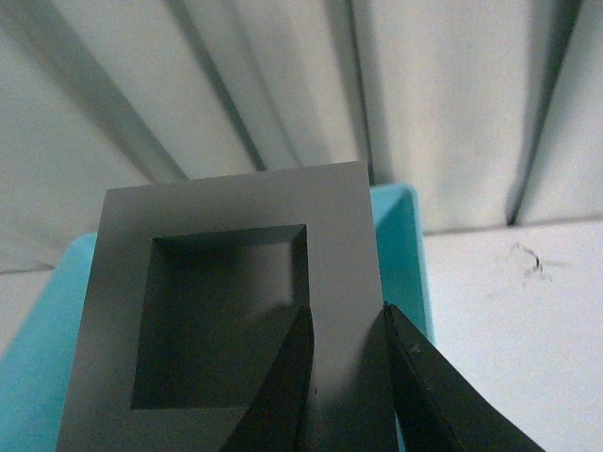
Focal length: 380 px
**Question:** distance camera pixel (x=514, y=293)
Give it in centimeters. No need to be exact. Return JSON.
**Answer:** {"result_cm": 31}

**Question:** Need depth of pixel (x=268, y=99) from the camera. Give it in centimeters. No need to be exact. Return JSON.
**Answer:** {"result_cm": 24}

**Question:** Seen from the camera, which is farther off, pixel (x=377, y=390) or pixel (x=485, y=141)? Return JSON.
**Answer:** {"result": "pixel (x=485, y=141)"}

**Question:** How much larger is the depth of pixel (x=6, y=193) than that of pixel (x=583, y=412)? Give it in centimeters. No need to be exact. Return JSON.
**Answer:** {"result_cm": 12}

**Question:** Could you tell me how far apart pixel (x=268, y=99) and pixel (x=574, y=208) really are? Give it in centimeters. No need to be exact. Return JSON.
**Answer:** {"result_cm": 27}

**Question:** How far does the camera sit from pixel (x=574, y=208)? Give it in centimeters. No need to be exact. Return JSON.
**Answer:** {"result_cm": 31}

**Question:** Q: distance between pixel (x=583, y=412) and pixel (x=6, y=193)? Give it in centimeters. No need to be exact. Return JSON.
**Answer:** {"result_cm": 52}

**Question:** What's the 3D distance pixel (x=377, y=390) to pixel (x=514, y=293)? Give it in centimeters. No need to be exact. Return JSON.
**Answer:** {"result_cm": 27}

